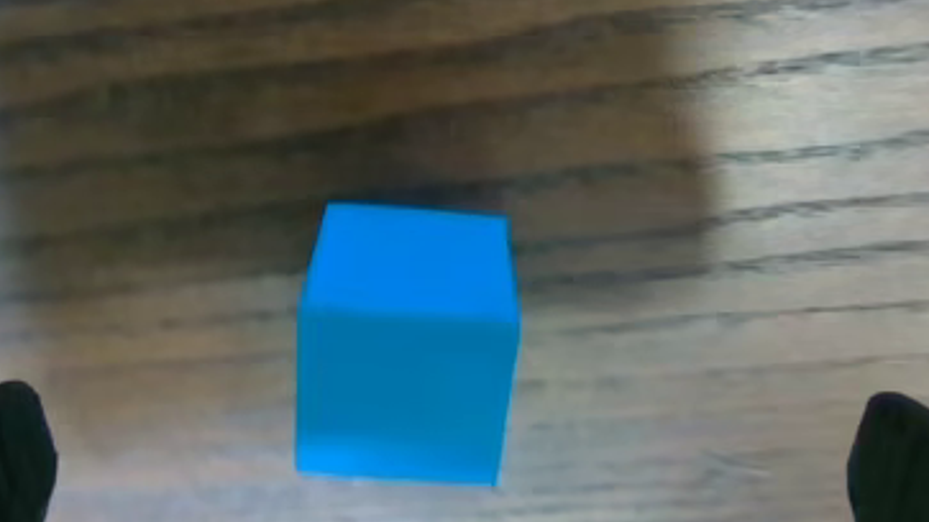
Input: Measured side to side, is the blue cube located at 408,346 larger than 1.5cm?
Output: Yes.
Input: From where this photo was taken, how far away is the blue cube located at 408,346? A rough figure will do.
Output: 10cm.
